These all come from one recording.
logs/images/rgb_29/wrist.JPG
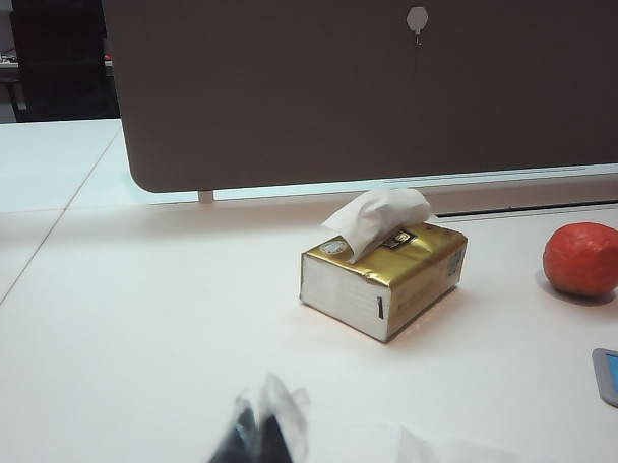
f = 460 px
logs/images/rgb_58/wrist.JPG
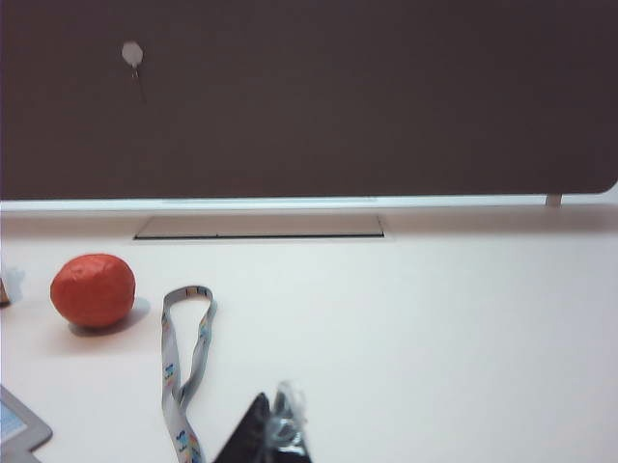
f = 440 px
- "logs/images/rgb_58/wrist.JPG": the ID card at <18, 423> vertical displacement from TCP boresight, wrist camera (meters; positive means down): 0.204
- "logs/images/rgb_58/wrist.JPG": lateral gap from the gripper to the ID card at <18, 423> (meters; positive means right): -0.208
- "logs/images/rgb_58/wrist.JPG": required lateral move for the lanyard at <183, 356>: left
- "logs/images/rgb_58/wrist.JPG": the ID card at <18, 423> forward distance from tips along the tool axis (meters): 0.131
